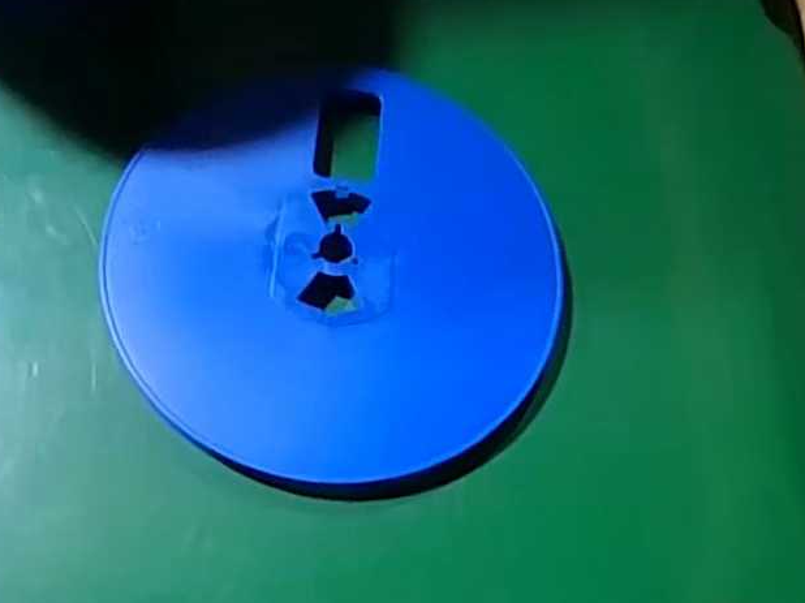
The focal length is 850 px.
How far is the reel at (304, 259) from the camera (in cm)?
32.7
